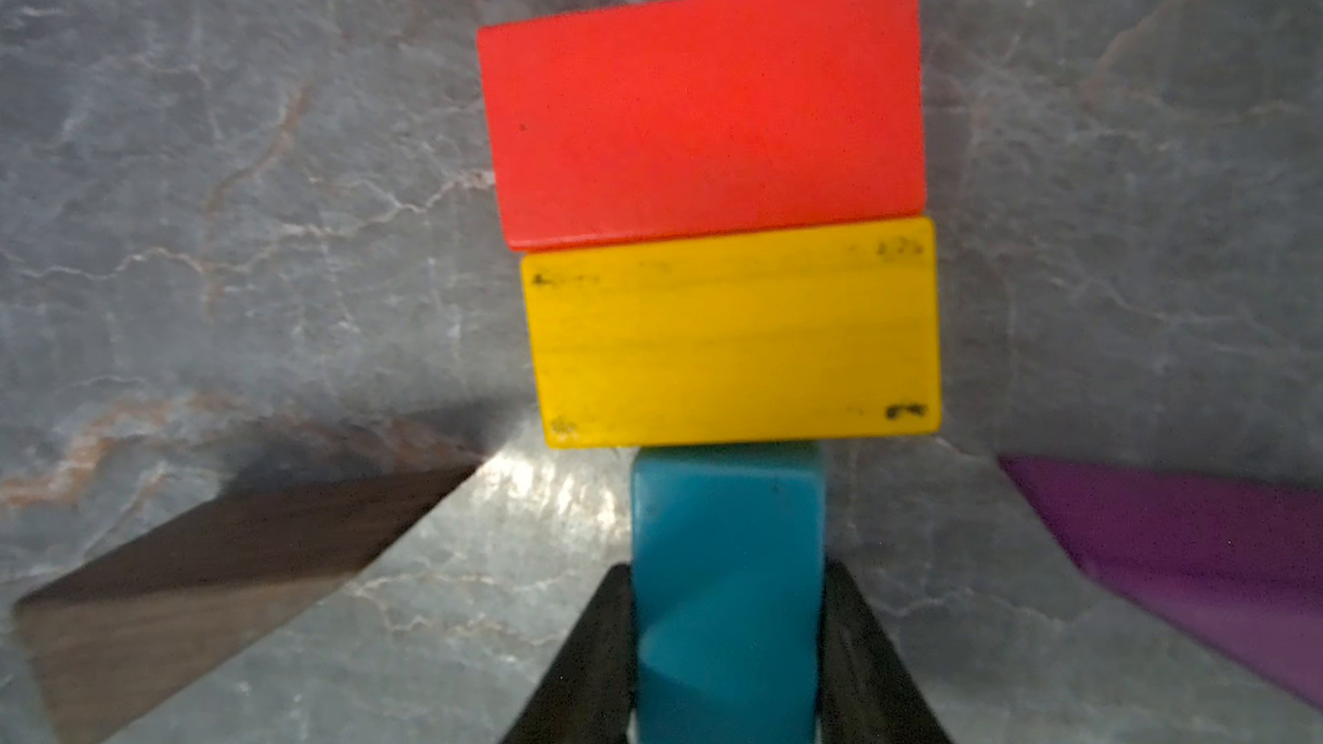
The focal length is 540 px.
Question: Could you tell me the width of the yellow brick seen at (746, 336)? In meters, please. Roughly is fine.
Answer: ~0.03 meters

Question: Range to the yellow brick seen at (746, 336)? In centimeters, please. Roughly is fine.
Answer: ~8 centimeters

